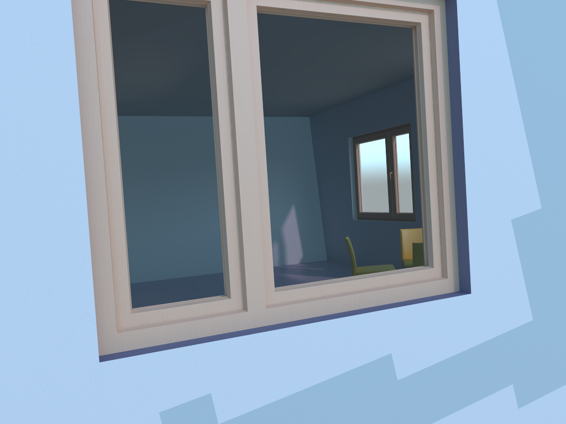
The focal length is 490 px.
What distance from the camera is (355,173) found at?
24.5 ft

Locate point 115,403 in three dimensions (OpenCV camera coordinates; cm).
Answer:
(-51, 58, 149)

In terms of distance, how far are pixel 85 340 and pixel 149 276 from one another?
240 inches

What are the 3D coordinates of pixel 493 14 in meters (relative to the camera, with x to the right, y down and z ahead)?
(0.91, -0.85, 2.10)

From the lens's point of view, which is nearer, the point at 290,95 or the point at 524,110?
the point at 524,110

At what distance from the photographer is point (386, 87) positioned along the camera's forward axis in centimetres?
648

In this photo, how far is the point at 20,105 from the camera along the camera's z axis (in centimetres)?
138

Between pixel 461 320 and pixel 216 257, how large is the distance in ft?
19.5

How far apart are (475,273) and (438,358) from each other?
390 millimetres

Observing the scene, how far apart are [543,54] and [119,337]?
7.04 feet

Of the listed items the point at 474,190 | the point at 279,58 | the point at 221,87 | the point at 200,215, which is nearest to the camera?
the point at 221,87

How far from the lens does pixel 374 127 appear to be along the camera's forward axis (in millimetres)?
6844

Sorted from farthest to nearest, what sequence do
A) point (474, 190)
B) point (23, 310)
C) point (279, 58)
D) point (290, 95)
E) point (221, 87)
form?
point (290, 95), point (279, 58), point (474, 190), point (221, 87), point (23, 310)

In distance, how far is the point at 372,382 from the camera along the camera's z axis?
1.87 metres

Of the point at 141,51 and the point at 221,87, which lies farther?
the point at 141,51

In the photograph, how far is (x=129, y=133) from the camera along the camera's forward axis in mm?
7349

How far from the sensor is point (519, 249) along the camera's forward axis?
2.18m

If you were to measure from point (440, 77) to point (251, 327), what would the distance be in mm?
1294

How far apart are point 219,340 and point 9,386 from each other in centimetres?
61

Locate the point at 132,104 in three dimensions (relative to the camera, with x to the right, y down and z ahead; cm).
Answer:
(-200, -144, 651)

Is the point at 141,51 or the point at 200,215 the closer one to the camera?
the point at 141,51

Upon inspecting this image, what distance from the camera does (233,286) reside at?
1.74 meters

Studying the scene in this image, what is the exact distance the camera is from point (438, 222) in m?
2.11
